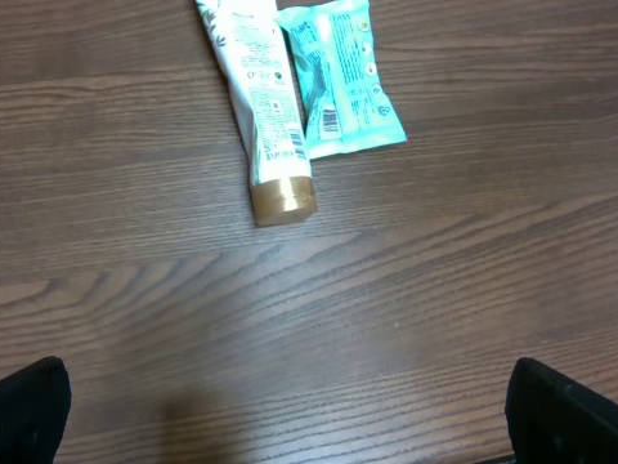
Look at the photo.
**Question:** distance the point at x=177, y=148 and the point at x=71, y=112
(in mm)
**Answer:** Looks like 90 millimetres.

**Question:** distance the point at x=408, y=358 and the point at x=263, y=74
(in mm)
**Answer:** Looks like 260 millimetres.

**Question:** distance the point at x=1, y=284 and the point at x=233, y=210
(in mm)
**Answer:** Looks like 189 millimetres.

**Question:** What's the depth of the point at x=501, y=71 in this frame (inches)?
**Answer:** Depth: 15.7 inches.

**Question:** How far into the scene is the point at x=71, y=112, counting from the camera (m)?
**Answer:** Its depth is about 0.328 metres.

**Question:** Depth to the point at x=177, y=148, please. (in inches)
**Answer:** The point at x=177, y=148 sits about 13.4 inches away.

